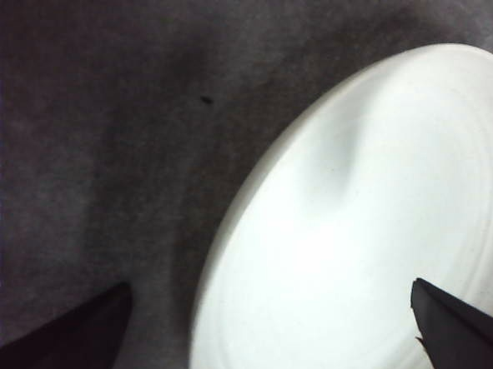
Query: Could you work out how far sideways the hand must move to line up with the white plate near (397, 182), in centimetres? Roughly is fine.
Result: Close to 6 centimetres right.
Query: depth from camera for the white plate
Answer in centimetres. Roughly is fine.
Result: Maybe 18 centimetres.
